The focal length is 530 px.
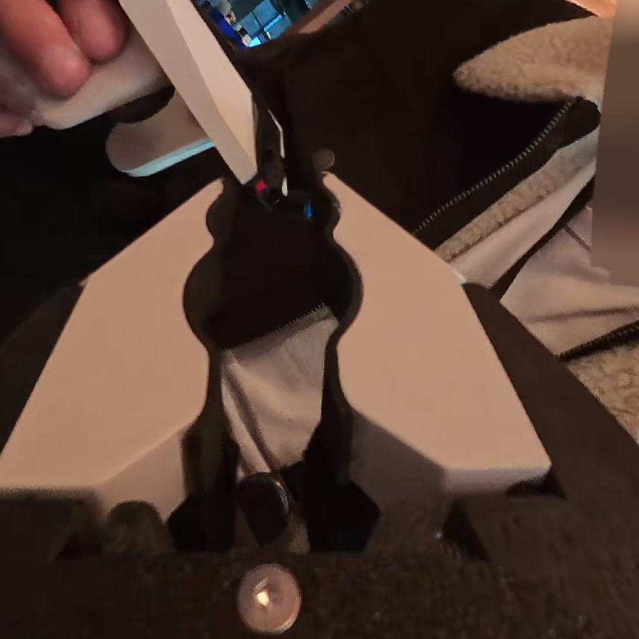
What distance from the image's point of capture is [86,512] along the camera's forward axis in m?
0.064

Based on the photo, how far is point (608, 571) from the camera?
0.063 meters

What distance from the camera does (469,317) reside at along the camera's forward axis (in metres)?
0.091

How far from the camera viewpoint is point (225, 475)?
274 mm

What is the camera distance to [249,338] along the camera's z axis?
1.043 feet

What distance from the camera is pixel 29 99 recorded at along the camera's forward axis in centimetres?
16.9

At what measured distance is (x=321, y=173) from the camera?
13.0 cm

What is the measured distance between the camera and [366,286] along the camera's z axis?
0.096 metres

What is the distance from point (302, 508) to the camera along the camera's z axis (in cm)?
29.4
